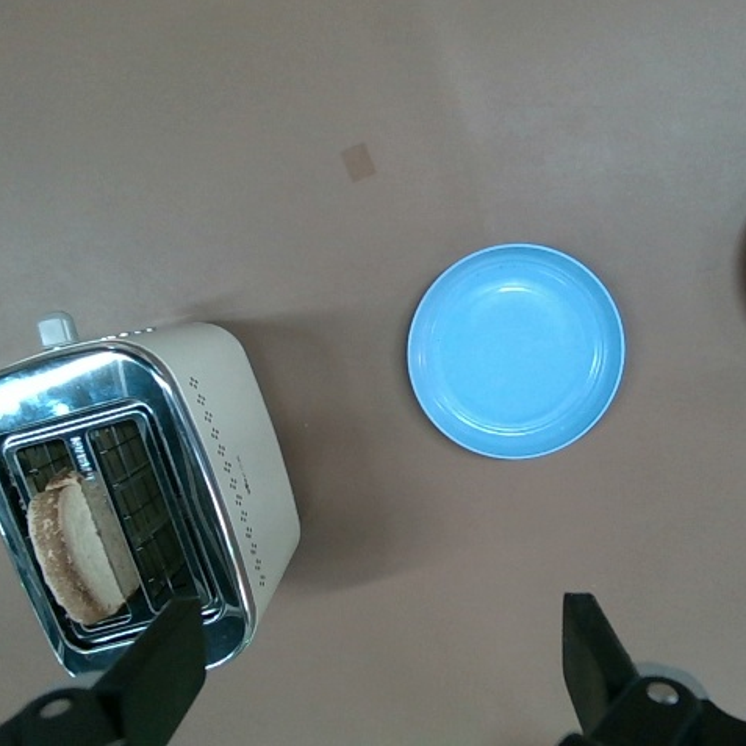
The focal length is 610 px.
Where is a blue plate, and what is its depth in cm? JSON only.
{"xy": [516, 346], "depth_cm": 56.7}
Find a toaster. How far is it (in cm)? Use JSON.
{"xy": [155, 413], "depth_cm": 40.3}
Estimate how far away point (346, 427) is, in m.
0.59
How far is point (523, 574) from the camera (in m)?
0.61
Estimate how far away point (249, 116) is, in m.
0.54
